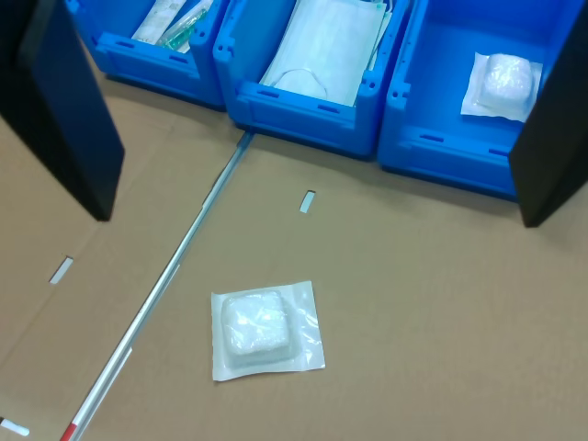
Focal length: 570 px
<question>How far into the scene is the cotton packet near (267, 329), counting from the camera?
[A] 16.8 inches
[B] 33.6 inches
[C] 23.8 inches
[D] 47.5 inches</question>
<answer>[A]</answer>
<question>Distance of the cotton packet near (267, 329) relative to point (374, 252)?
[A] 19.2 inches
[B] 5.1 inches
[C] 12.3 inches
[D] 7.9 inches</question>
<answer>[B]</answer>
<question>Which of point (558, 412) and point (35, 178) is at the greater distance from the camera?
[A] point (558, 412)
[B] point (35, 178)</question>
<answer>[B]</answer>
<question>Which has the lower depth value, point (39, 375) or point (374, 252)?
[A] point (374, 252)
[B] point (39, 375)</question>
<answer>[B]</answer>
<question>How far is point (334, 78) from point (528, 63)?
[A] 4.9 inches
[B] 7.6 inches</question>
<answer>[B]</answer>
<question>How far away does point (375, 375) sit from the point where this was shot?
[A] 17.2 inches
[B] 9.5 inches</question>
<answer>[A]</answer>
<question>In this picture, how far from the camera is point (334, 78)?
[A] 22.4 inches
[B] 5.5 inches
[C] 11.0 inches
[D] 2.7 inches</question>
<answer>[A]</answer>
